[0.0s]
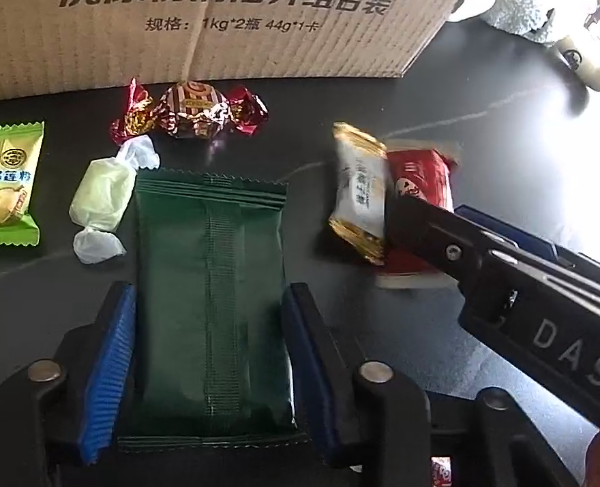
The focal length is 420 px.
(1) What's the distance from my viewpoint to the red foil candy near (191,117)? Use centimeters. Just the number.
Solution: 14.1
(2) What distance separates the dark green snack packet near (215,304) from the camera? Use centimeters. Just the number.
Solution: 12.4
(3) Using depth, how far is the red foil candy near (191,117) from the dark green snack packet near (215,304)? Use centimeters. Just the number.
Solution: 6.7
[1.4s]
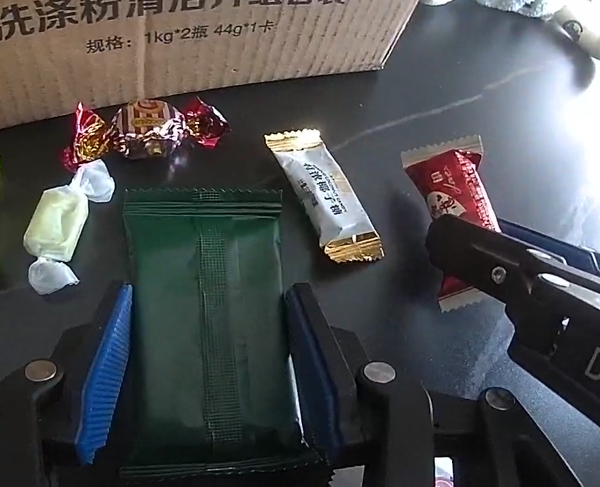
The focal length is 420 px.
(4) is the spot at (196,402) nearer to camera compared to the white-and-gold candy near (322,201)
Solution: Yes
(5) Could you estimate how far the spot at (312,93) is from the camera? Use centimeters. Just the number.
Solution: 18.9
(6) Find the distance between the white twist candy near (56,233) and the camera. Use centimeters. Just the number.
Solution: 11.6
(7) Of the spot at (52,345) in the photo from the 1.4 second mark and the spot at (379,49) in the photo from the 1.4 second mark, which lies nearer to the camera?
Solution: spot at (52,345) in the photo from the 1.4 second mark
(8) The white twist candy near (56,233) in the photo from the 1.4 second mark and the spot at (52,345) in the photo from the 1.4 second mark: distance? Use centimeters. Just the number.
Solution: 3.6
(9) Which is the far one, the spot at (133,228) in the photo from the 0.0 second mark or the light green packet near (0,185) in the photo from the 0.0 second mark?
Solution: spot at (133,228) in the photo from the 0.0 second mark
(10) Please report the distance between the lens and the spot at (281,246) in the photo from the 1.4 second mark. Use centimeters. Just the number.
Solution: 14.8
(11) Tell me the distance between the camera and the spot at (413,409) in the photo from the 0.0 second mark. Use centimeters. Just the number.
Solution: 7.5
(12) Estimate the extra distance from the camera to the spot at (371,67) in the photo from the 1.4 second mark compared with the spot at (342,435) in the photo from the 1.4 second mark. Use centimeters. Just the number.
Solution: 13.1
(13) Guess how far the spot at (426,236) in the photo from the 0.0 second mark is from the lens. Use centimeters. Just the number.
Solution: 14.0
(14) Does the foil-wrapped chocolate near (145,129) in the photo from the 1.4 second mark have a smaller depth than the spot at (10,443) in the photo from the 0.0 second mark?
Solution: No
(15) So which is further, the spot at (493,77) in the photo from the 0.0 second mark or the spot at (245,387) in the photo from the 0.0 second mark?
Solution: spot at (493,77) in the photo from the 0.0 second mark
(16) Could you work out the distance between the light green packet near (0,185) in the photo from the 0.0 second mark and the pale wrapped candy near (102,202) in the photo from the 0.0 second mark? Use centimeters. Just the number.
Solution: 3.5
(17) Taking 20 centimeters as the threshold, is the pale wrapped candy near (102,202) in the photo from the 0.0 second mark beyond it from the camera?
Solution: No
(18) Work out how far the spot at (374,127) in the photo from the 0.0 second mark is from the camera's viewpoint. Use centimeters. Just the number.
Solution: 20.0
